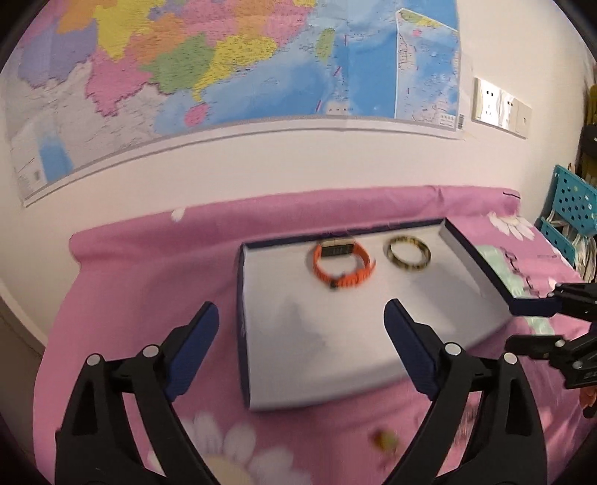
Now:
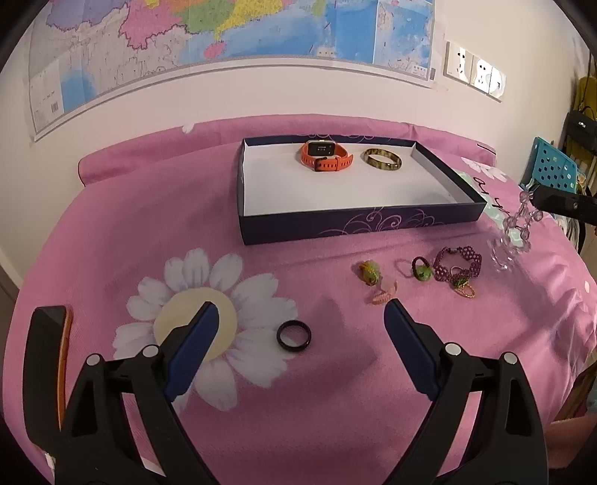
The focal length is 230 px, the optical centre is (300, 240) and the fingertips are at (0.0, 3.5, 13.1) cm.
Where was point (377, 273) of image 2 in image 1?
[392, 444]
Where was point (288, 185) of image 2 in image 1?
[299, 315]
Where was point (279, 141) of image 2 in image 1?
[286, 241]
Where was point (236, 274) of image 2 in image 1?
[250, 446]
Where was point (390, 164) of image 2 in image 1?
[419, 264]
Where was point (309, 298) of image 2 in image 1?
[324, 469]
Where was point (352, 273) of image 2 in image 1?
[368, 441]
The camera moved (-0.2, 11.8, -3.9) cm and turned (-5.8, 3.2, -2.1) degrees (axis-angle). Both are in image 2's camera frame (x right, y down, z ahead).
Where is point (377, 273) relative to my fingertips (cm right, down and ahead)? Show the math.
In image 1: (392, 444)
Lens distortion: too large to triangulate
Estimated depth ≈ 17.0 cm
Right of the camera ≈ 6.0 cm
Down from the camera ≈ 2.6 cm
From the fingertips = (right, down, depth) - fingertips = (6.0, 2.6, 17.0) - (0.0, 3.5, 13.1) = (6.0, -0.9, 3.9) cm
Would closing now pinch that exact spot? no
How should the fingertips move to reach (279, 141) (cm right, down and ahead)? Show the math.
In image 1: (286, 241)
Lens distortion: too large to triangulate
Estimated depth ≈ 31.2 cm
Right of the camera ≈ -3.1 cm
Down from the camera ≈ -14.4 cm
From the fingertips = (right, down, depth) - fingertips = (-3.1, -14.4, 31.2) - (0.0, 3.5, 13.1) = (-3.1, -17.9, 18.1) cm
Would closing now pinch that exact spot? no
